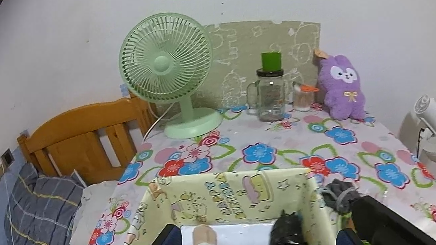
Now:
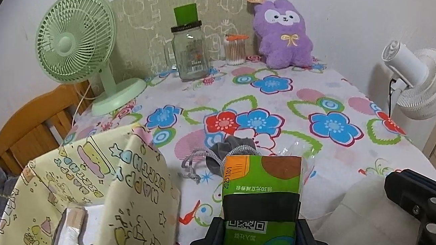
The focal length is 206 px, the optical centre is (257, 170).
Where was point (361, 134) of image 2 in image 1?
[408, 180]
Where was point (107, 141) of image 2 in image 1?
[278, 177]
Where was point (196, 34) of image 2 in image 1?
[278, 82]
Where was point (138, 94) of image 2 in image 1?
[218, 125]
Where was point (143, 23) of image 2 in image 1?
[221, 58]
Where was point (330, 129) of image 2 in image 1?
[390, 176]
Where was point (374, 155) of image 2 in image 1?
[418, 195]
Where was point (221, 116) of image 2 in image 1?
[313, 160]
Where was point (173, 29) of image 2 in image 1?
[258, 73]
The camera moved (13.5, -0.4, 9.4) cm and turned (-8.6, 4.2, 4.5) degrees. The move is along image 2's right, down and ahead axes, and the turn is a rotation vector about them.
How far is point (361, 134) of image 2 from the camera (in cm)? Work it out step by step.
Match in image 1: (408, 180)
Lens distortion: too large to triangulate
Estimated depth ≈ 26.8 cm
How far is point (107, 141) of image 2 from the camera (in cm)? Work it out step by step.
Match in image 1: (278, 177)
Lens distortion: too large to triangulate
Estimated depth ≈ 14.1 cm
